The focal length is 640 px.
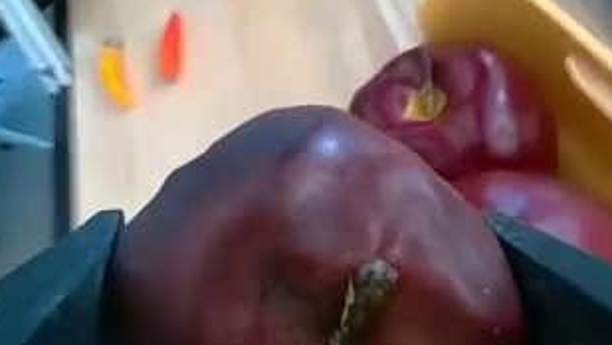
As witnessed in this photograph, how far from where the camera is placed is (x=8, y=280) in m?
0.077

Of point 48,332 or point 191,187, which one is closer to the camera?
point 48,332

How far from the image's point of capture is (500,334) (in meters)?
0.087

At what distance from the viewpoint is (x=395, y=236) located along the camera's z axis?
8.5cm

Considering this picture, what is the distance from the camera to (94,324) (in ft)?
0.263

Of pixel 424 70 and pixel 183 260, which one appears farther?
pixel 424 70

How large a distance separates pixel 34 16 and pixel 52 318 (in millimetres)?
464

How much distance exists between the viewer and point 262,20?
0.388m

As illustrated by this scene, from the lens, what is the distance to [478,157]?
0.199 meters

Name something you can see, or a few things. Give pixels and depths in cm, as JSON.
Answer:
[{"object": "red apple", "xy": [315, 298], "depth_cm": 8.3}]

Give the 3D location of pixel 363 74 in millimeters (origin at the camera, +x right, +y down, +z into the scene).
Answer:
(29, -51, 332)

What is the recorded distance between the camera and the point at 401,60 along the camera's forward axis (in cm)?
22.2

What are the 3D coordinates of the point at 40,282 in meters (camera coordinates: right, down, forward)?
(-0.032, 0.013, 0.076)

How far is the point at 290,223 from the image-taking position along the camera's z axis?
0.269 feet

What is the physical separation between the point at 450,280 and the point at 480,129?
12.1cm

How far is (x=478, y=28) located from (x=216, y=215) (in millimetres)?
173

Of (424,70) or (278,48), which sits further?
(278,48)

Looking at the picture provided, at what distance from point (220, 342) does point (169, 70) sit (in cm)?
35.2
